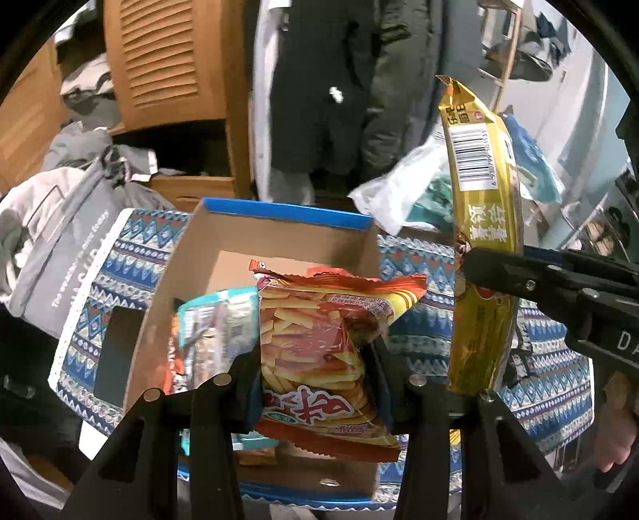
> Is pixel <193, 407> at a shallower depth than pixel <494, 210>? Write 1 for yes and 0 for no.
1
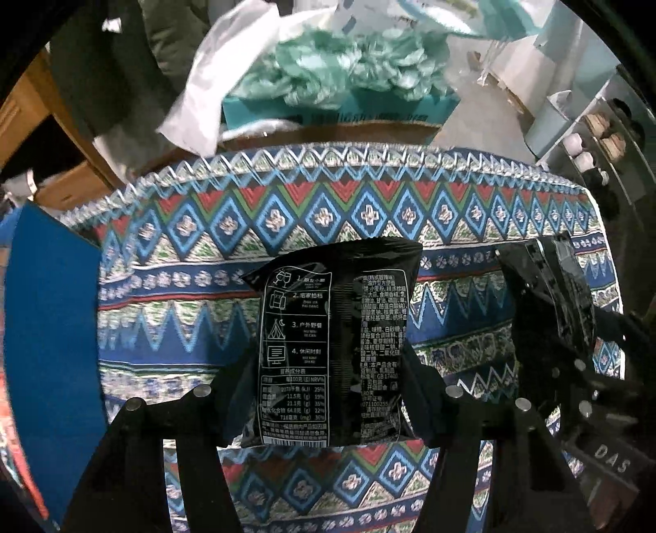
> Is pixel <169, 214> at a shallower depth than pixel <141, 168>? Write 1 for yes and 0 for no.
1
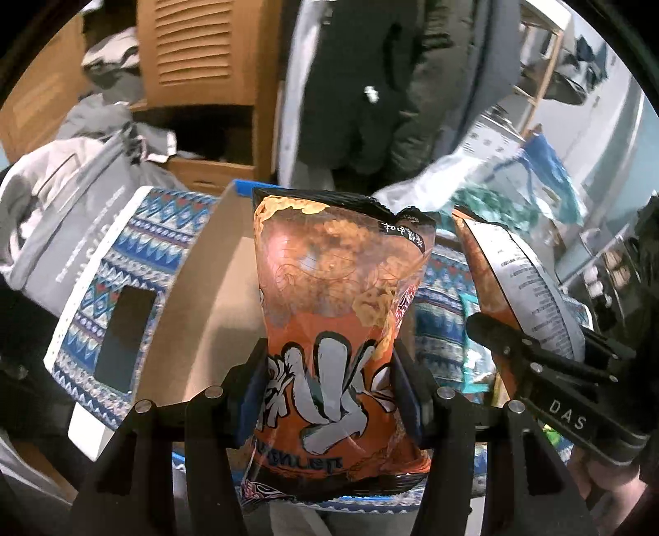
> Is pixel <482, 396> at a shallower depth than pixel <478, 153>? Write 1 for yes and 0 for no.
1
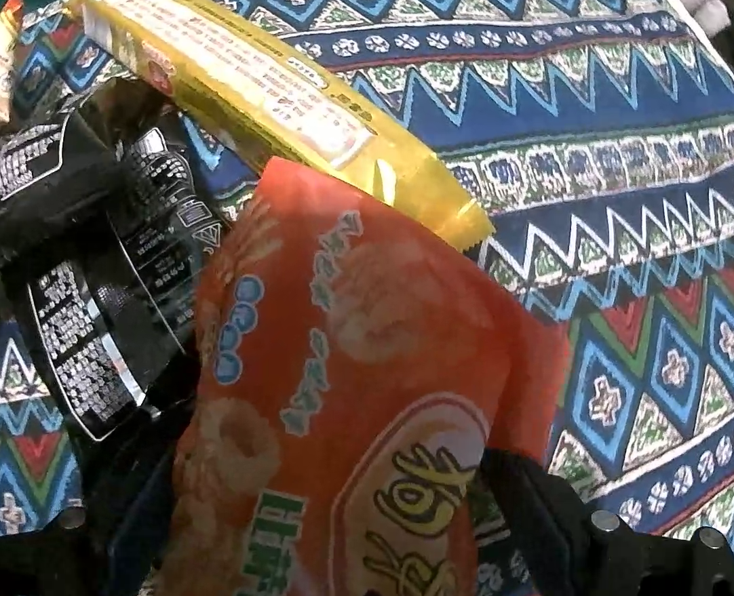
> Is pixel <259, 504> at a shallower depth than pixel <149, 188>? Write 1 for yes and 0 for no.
1
